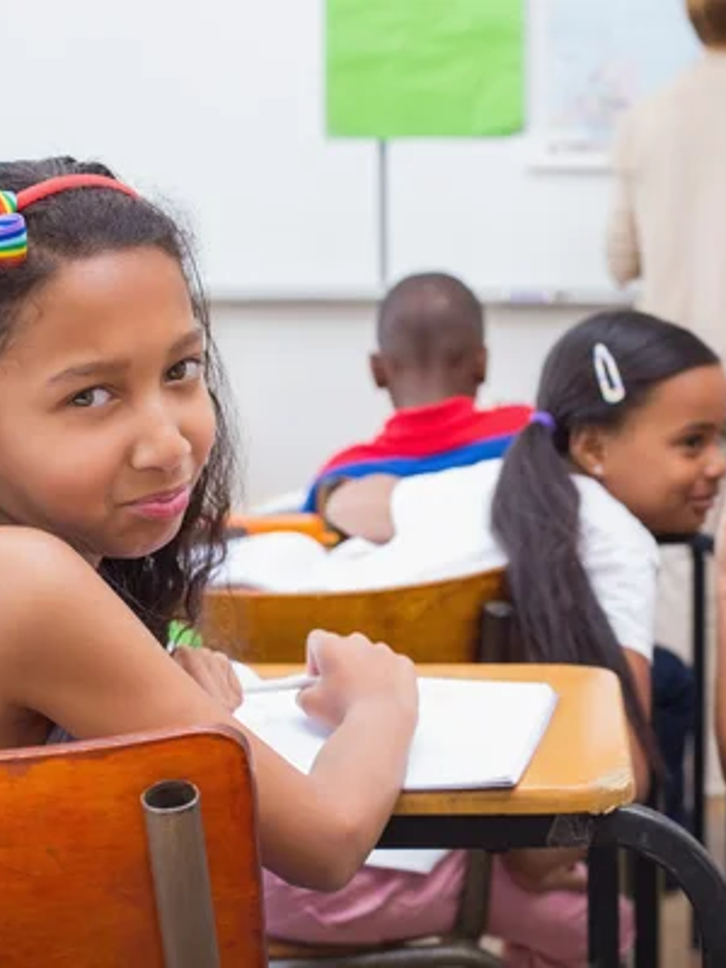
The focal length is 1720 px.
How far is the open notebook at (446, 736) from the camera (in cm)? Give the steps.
Edges: (236, 718), (552, 718)
True span ~ 22.3 cm
Span in pixels = 552 - 236 = 316 px
Depth = focal length * true span / span in pixels = 1720 * 22.3 / 316 = 121.4 cm
